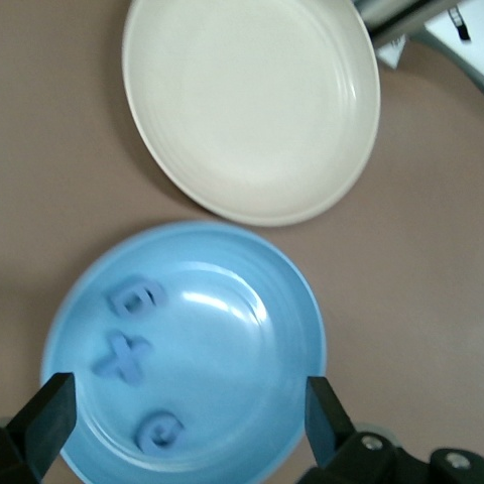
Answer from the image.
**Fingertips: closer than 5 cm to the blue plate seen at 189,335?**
no

